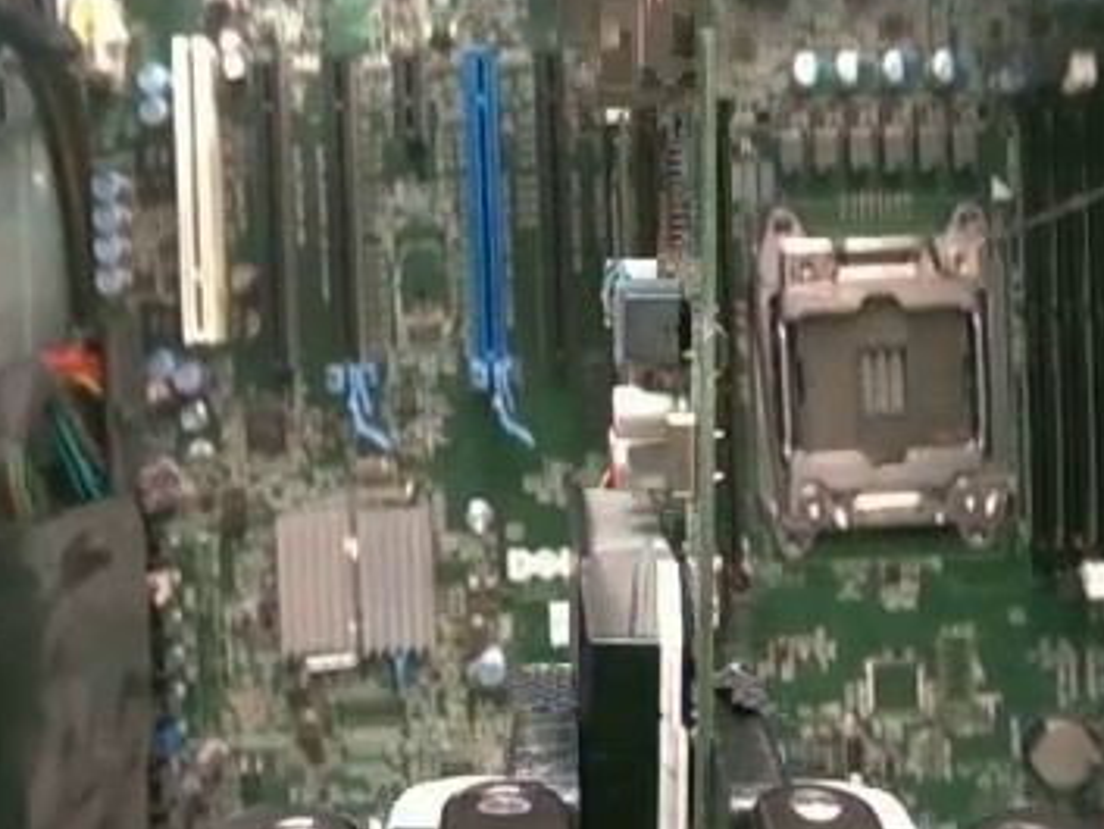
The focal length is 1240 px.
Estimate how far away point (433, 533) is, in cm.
36.3
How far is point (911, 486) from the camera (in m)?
0.364
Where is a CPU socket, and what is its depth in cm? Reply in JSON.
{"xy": [877, 330], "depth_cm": 36.5}
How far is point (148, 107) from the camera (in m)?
0.353
